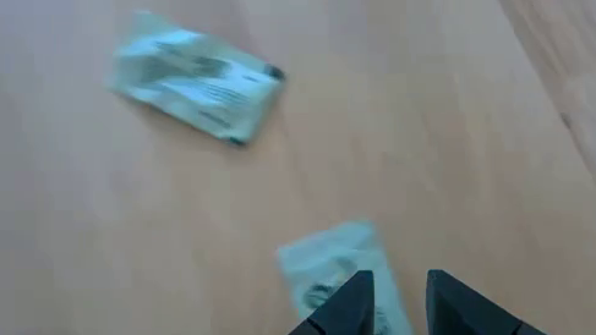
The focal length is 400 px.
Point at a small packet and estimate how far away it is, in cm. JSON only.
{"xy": [182, 72], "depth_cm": 14.7}
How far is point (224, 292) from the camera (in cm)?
13.3
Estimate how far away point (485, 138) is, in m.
0.144
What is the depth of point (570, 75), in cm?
14.9
